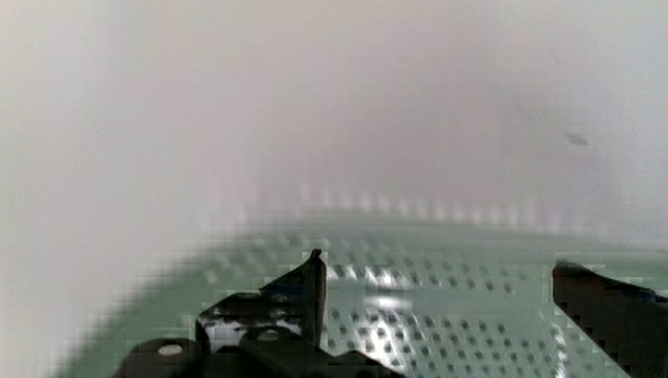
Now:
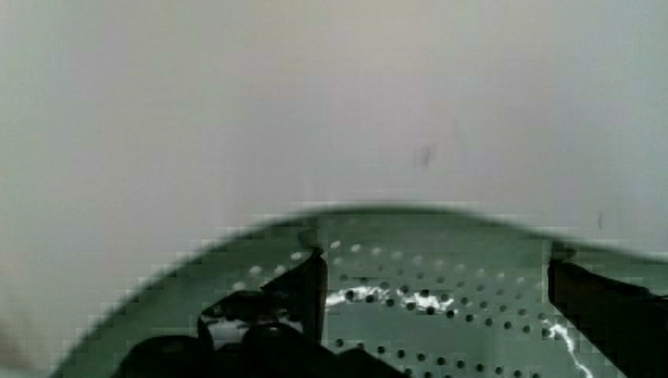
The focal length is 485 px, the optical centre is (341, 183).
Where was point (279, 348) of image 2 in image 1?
on the gripper
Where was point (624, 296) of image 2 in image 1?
on the gripper
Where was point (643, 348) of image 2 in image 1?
on the gripper
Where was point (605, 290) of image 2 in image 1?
on the gripper
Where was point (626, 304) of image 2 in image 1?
on the gripper
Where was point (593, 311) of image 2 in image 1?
on the gripper
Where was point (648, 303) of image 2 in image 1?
on the gripper
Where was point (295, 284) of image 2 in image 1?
on the gripper
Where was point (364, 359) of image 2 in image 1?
on the gripper
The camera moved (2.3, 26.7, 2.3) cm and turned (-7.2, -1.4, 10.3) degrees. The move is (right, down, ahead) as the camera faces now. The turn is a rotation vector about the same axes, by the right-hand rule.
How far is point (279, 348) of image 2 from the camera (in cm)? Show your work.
In image 1: it moves with the camera, so can't triangulate
Depth by eye: about 9.8 cm
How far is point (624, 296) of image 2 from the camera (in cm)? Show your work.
In image 1: it moves with the camera, so can't triangulate
Depth by eye: about 13.0 cm
